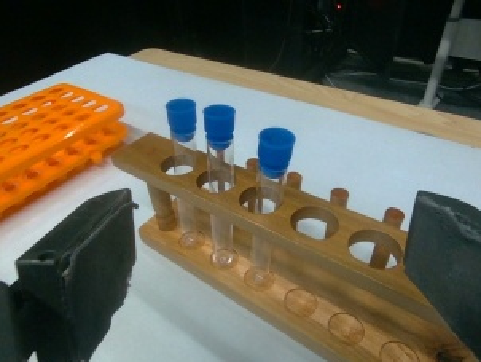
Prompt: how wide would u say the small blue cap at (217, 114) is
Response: approx. 1.3 centimeters

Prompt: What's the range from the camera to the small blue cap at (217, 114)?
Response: approx. 17.2 centimeters

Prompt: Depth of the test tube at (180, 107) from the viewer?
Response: approx. 18.2 centimeters

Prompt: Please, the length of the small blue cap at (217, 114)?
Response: approx. 2.2 centimeters

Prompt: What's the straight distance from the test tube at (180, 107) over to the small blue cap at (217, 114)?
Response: approx. 2.3 centimeters

